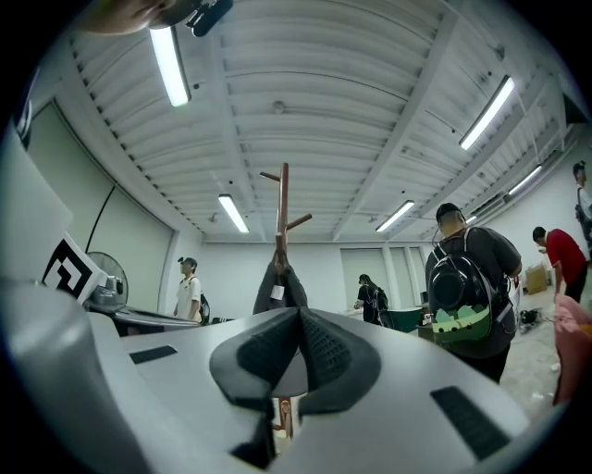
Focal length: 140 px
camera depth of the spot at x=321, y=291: 425cm
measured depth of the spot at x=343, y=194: 288cm
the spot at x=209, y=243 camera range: 438cm
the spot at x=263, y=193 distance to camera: 275cm
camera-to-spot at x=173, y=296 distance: 287cm
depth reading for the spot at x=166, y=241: 298cm
